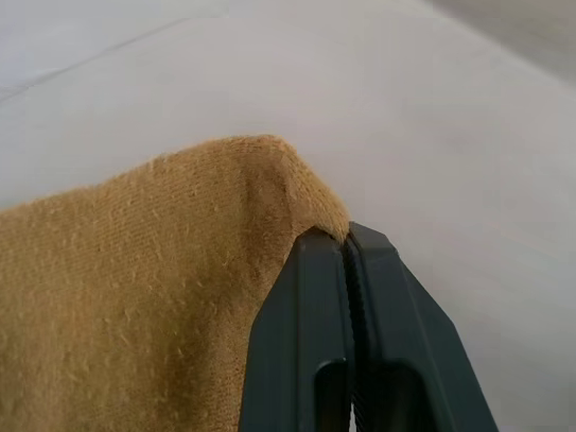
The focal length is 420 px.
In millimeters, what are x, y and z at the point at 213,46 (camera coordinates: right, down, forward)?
(-36, -82, 201)

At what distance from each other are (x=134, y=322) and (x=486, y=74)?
0.218 metres

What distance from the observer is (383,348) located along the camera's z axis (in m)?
0.060

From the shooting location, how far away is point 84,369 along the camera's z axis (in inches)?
3.30

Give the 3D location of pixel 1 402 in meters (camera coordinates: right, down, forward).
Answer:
(-0.054, 0.035, 0.080)

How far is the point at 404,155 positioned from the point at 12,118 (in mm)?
154

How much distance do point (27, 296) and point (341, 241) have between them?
6.4 centimetres

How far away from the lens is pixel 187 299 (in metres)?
0.093

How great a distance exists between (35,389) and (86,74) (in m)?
0.141

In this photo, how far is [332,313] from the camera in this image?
6.5 cm

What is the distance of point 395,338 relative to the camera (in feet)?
0.202

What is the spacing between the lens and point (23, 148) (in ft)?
0.458

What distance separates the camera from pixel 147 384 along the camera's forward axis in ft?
0.280

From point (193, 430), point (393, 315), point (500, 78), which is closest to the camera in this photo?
point (393, 315)

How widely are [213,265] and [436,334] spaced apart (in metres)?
0.052

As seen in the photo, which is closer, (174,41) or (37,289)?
(37,289)

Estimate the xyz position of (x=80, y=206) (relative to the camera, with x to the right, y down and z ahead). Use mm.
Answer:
(-48, -2, 98)

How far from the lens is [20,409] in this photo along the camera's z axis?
80 millimetres

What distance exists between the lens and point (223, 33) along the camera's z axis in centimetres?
20.8

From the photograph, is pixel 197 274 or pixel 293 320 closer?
pixel 293 320

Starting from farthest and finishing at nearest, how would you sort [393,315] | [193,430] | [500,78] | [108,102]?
[500,78] → [108,102] → [193,430] → [393,315]

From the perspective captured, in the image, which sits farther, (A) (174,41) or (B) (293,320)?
(A) (174,41)

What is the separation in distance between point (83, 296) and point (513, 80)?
23.4cm
